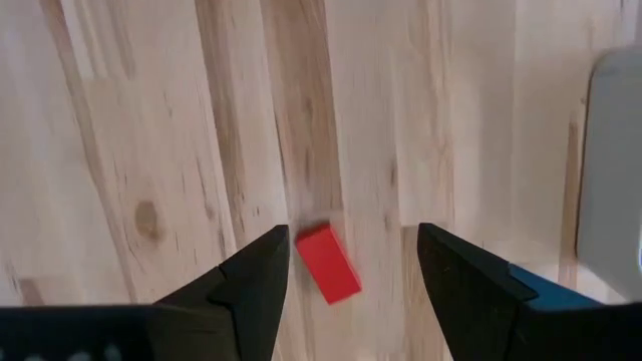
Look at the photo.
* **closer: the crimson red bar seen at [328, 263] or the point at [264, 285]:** The point at [264, 285].
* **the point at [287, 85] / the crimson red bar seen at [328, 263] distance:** 0.14 m.
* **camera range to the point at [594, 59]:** 0.24 m.
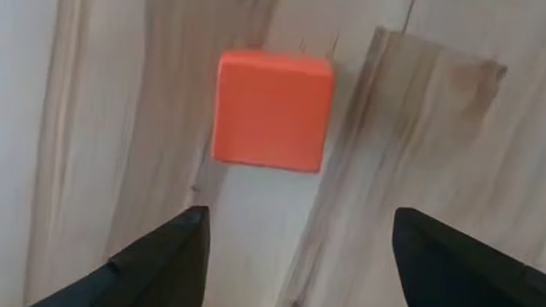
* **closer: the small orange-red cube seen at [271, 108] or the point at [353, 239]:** The small orange-red cube seen at [271, 108].
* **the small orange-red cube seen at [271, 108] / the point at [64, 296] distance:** 0.07 m.
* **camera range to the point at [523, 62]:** 0.14 m.
